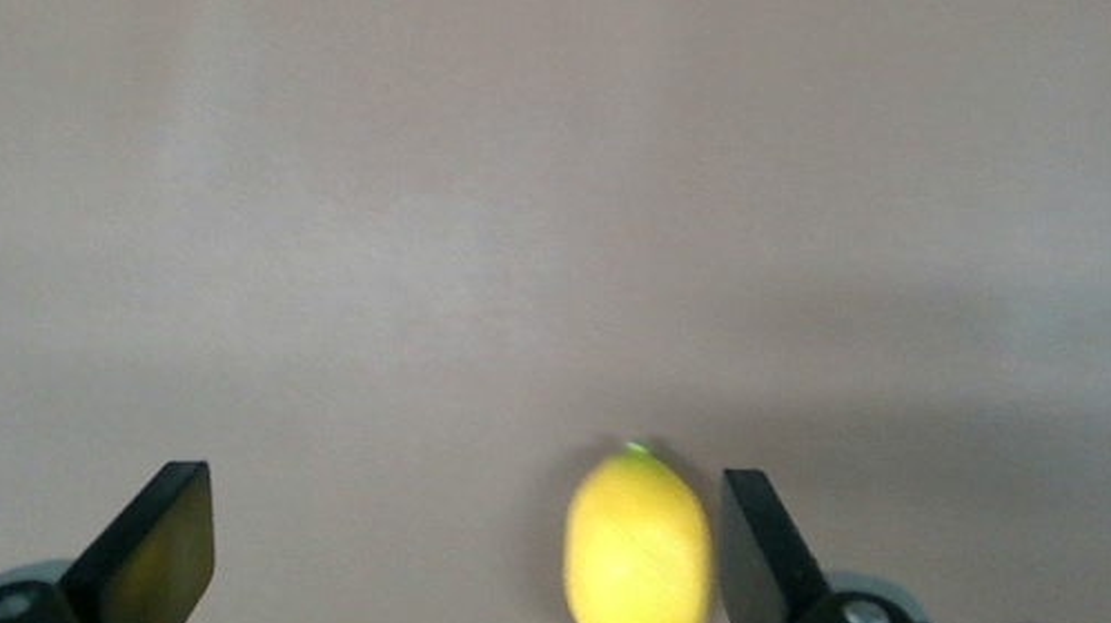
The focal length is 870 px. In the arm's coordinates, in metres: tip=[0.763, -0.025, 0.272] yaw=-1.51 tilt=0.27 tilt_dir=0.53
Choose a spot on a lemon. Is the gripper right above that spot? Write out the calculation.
Lemon: at (640, 559)
Where the gripper would land: (572, 394)
Error right in the picture: about 0.031 m
Error up in the picture: about -0.065 m
Picture right, in the arm's axes = (cos(yaw), sin(yaw)) = (cos(-1.51), sin(-1.51)) = (0.061, -0.998)
Picture up, in the arm's axes = (-sin(yaw), cos(yaw)) = (0.998, 0.061)
Move = error right * picture right + error up * picture up = 0.031 * (0.061, -0.998) + (-0.065) * (0.998, 0.061) = (-0.063, -0.035) m
Goal = tip + move = (0.763, -0.025) + (-0.063, -0.035) = (0.700, -0.060) m
Distance to move = sqrt((-0.063)^2 + (-0.035)^2) = 0.072 m
Lined up (within 0.02 m)? 0.072 >= 0.02, so no
